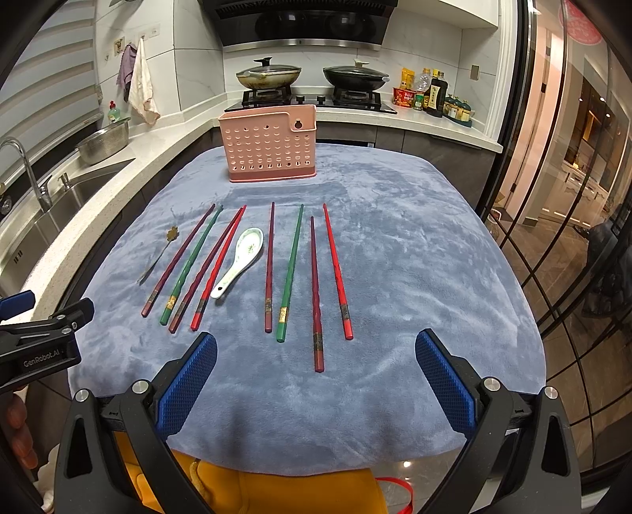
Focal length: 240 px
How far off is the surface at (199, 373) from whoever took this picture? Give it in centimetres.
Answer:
It's about 8.8 centimetres away.
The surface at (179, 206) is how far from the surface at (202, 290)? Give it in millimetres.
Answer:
Approximately 236 millimetres.
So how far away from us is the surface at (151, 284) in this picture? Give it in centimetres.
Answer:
Estimated at 28.0 centimetres.
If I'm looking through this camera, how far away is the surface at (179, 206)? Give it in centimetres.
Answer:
I'd say 41.5 centimetres.
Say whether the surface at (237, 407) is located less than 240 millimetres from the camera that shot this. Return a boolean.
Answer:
True
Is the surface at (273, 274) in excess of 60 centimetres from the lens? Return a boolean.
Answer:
False
